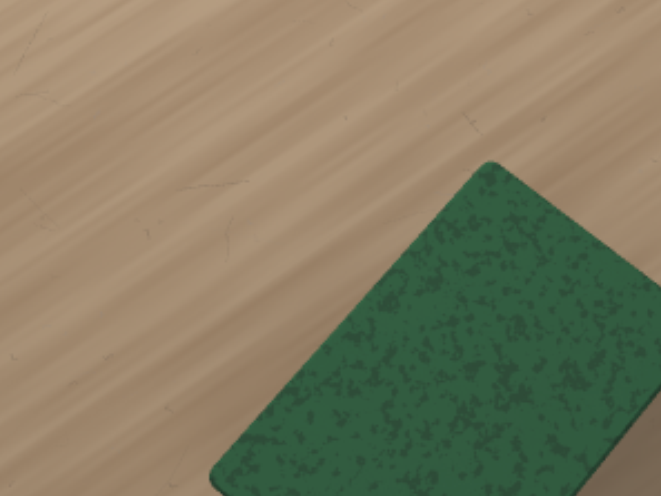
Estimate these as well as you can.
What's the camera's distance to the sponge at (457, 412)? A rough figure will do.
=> I'd estimate 23 centimetres.
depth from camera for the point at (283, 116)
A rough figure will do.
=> Looks like 29 centimetres.
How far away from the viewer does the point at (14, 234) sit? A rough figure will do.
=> Roughly 29 centimetres.
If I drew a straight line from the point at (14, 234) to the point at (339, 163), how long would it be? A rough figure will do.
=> Looks like 9 centimetres.
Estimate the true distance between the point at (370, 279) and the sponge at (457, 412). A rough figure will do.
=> approx 5 centimetres
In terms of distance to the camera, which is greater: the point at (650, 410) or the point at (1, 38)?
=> The point at (1, 38).
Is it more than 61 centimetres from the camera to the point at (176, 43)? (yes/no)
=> no
